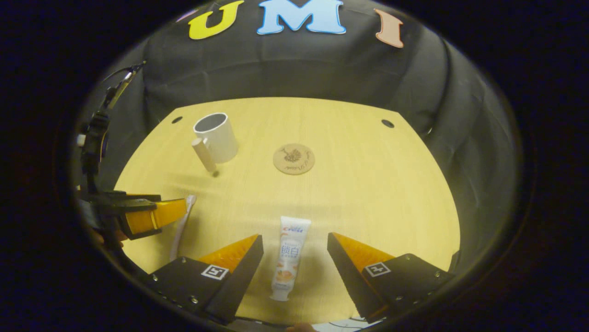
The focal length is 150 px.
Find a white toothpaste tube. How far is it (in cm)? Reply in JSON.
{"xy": [295, 226], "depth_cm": 19.5}
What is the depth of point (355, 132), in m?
0.405
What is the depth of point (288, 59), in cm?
44.2
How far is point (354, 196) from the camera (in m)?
0.262
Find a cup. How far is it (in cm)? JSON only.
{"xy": [215, 143], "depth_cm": 25.0}
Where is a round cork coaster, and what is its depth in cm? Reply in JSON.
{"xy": [293, 156], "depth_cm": 31.9}
